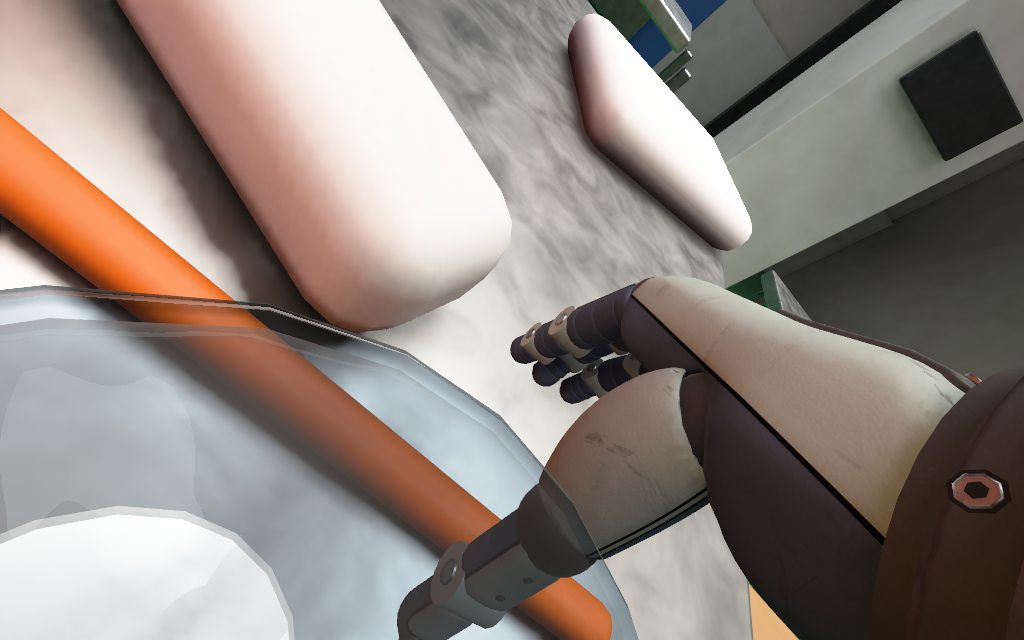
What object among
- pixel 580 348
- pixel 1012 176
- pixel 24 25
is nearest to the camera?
pixel 580 348

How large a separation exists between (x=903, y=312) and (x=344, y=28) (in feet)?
15.856

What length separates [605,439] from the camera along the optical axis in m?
0.079

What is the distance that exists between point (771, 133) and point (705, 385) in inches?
139.12

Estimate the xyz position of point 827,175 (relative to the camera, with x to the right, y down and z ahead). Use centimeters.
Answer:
(209.8, -96.1, 297.7)

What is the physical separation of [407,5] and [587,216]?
24.9cm

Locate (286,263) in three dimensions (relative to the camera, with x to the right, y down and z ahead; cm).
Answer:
(-9.3, -2.3, 18.5)

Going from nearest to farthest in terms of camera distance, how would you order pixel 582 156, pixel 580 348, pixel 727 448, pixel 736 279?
1. pixel 727 448
2. pixel 580 348
3. pixel 582 156
4. pixel 736 279

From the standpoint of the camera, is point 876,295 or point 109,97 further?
point 876,295

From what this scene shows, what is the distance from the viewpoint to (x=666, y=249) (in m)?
0.577

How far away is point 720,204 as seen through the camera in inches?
24.92

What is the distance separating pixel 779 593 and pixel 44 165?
0.217 m

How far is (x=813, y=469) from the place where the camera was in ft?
0.178

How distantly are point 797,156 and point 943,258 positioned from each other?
2036mm

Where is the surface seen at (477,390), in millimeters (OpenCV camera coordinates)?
(-19, 40, 252)

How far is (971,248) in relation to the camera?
3.676 meters

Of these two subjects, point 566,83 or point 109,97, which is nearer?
point 109,97

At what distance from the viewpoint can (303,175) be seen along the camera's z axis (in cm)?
16.1

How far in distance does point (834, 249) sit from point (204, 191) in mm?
5907

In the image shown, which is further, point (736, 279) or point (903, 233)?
point (903, 233)

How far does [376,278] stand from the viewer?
16.4 centimetres

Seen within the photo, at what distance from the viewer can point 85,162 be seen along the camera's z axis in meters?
0.169

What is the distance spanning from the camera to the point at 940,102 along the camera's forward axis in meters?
2.529
